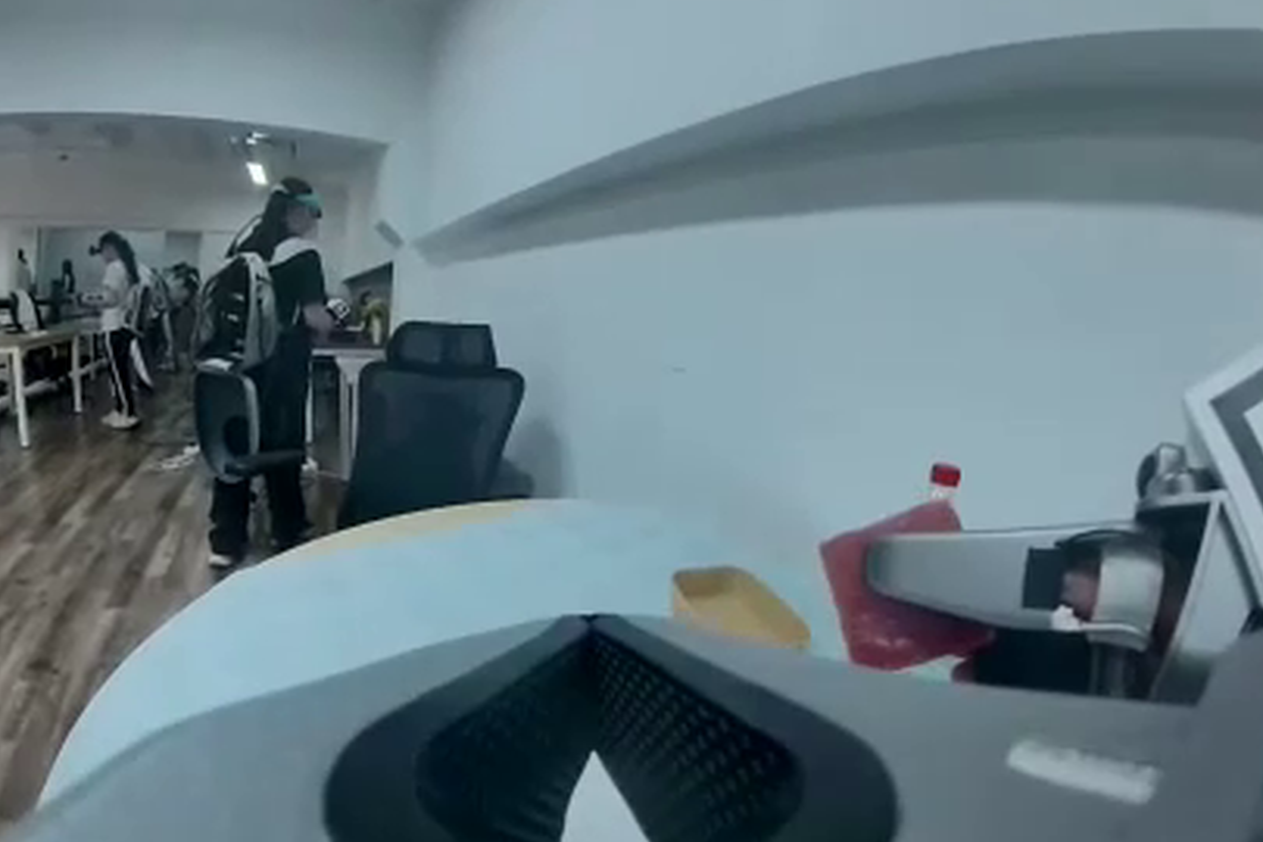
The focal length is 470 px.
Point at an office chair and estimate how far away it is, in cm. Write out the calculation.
Position in the image: (428, 422)
Edges: (357, 445), (503, 453)
Size in pixels = √((503 − 357)² + (453 − 445)²) = 146 px
Physical size ≈ 45.9 cm
Distance from the camera = focal length × physical size ÷ size in pixels = 470 × 45.9 ÷ 146 = 147.8 cm
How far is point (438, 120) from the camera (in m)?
2.422
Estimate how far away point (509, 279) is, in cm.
192.5
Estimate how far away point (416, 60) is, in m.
2.747
